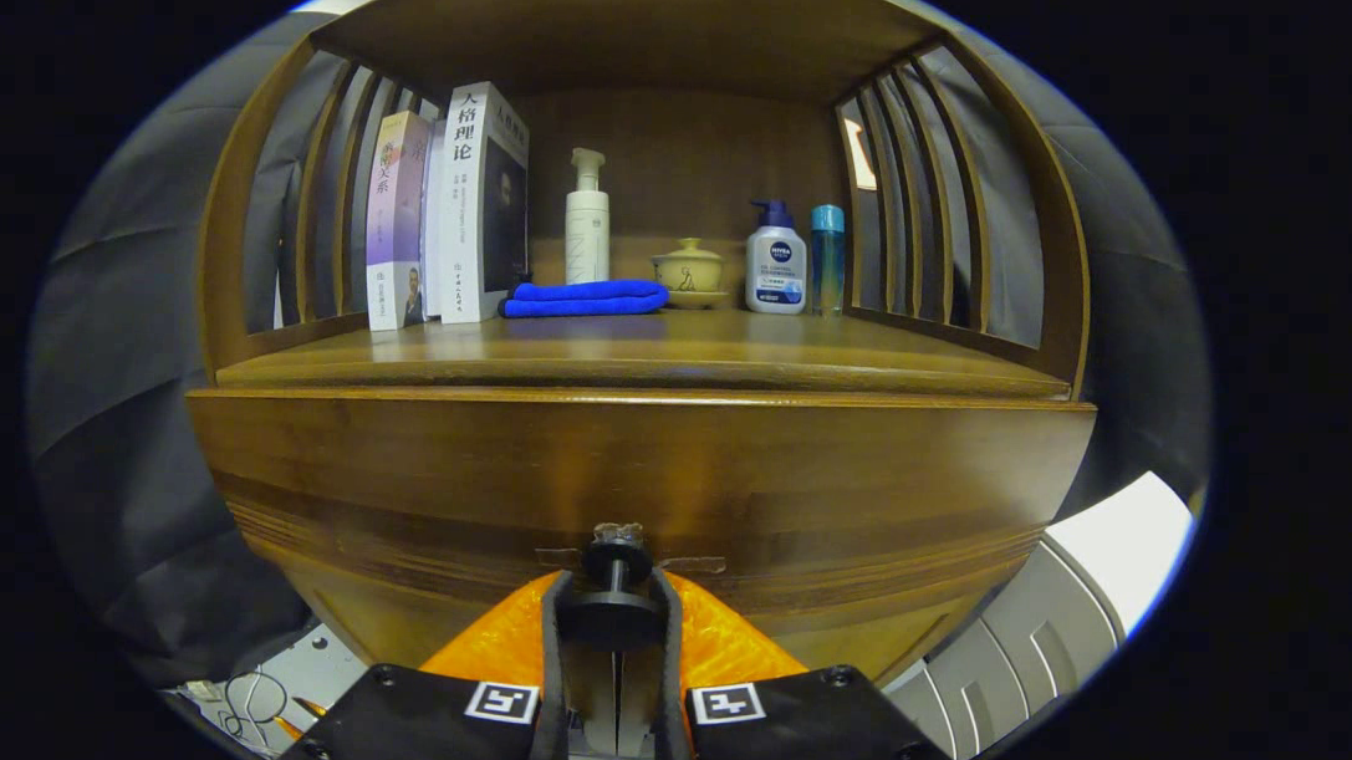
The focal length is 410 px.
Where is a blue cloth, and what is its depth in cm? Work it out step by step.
Pixel: (597, 299)
Edges: (503, 301), (668, 295)
Span in pixels = √((668 − 503)² + (301 − 295)²) = 165 px
Physical span ≈ 13.5 cm
Depth = focal length × physical span / span in pixels = 410 × 13.5 / 165 = 33.5 cm
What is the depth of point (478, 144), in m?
0.240
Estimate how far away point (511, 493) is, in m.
0.156
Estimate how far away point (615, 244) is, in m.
0.439
